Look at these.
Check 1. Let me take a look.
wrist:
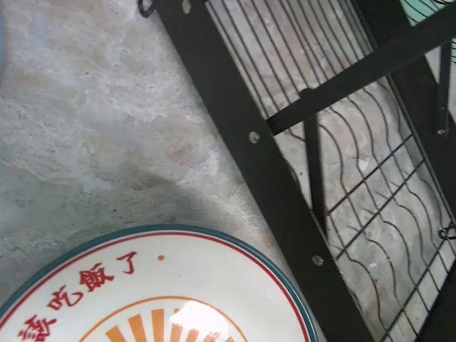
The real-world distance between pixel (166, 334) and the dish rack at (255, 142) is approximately 13.0 cm.
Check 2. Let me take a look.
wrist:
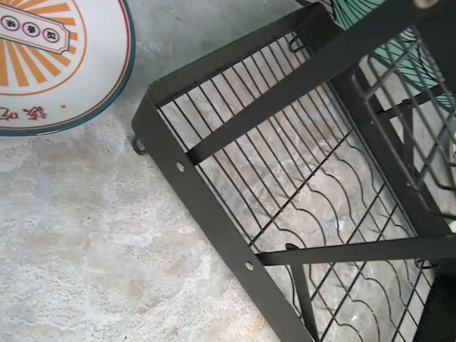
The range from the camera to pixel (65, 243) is 24.4 cm.
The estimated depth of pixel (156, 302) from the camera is 26.3 cm.
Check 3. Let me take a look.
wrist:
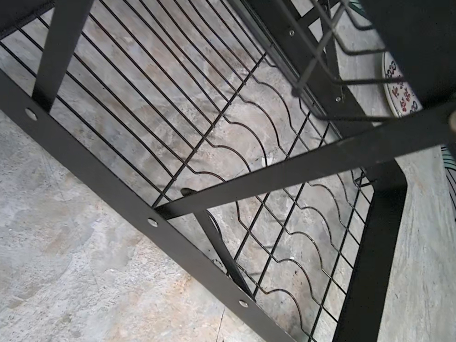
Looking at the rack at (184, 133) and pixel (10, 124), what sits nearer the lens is pixel (10, 124).
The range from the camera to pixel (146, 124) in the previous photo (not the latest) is 25.8 cm.
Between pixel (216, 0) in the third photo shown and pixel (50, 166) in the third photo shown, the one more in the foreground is pixel (50, 166) in the third photo shown.
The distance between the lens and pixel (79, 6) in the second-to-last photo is 30.5 cm.
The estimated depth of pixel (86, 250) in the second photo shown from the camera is 24.9 cm.
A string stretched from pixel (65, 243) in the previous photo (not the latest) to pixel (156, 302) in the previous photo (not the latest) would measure 8.6 cm.
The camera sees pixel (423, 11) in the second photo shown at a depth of 10.7 cm.
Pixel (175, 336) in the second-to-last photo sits 26.2 cm from the camera.
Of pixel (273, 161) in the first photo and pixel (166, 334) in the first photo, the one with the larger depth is pixel (273, 161) in the first photo.
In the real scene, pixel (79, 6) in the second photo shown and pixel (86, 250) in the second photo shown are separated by 21.0 cm, point to point.
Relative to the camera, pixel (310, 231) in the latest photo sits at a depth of 38.6 cm.
